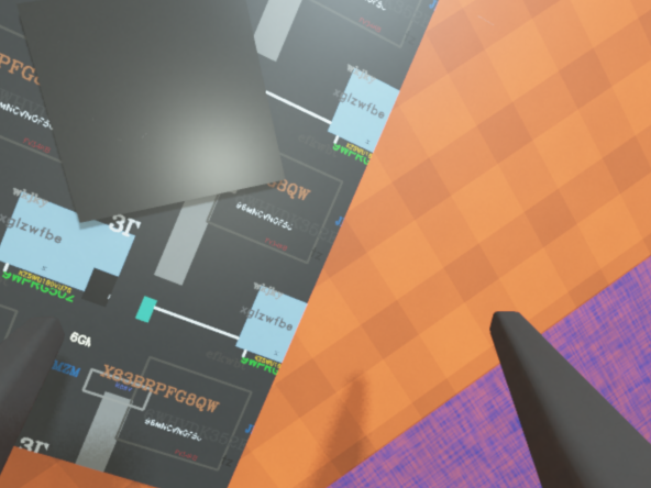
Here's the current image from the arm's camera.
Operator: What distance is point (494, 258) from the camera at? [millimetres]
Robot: 204mm from the camera.
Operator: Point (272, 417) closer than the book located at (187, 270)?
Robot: Nope.
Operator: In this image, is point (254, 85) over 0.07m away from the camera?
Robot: Yep.
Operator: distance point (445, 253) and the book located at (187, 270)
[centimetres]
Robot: It comes to 9.8cm.
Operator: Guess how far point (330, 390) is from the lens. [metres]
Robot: Maybe 0.199m.
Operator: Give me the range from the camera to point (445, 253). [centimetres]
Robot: The depth is 20.1cm.
